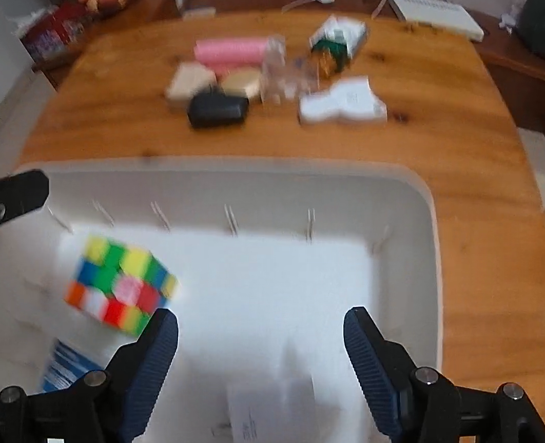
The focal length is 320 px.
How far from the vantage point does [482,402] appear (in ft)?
0.207

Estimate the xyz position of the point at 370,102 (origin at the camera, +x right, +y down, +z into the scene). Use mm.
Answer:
(96, -116, 286)

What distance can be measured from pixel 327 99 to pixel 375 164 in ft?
0.261

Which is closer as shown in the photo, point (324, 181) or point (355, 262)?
point (324, 181)

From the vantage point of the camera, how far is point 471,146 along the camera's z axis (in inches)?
11.07

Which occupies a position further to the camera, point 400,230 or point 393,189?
point 400,230

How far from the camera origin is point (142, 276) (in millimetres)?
186

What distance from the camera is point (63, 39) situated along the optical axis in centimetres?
77.3

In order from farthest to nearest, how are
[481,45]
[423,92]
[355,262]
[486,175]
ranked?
[481,45], [423,92], [486,175], [355,262]

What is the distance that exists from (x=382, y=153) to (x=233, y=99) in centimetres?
15.1

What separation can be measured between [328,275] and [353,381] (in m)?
0.081

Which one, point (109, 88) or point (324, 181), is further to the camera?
point (109, 88)

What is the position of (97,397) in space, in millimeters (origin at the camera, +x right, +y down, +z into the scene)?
(-44, 44, 62)

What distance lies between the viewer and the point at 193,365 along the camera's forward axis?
209 mm

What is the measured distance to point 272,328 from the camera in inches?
8.61

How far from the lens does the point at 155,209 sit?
23.2 cm

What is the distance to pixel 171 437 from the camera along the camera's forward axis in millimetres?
185

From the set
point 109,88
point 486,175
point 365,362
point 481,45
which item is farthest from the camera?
point 481,45

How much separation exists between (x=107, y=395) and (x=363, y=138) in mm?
288

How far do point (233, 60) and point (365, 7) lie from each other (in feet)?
3.030

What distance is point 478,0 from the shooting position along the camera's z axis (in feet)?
2.950

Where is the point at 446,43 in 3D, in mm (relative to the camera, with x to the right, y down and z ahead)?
(262, -268, 369)

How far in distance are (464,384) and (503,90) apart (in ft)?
4.069
